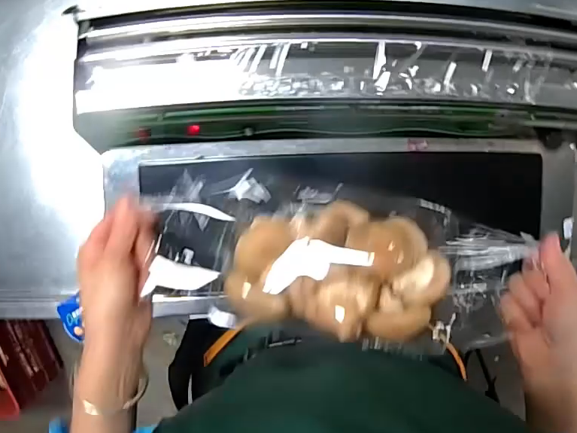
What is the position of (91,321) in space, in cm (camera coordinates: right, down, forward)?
(-14.8, 7.5, 31.6)

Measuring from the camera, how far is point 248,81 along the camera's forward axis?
14.15 inches

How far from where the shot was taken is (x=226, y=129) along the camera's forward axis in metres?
0.398

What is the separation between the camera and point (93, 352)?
317 millimetres

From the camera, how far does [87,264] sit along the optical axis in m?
0.330

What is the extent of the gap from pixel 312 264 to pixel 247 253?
1.96 inches

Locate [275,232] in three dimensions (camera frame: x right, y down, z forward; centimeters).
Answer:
(-1.0, 1.1, 33.5)

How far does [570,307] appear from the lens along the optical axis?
0.304m

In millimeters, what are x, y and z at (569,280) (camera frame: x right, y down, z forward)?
(221, 51, 317)

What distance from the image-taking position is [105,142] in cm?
40.3

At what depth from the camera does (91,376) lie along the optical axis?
1.042 ft

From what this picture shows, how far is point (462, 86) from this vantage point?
0.354m

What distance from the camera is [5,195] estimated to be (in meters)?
0.543
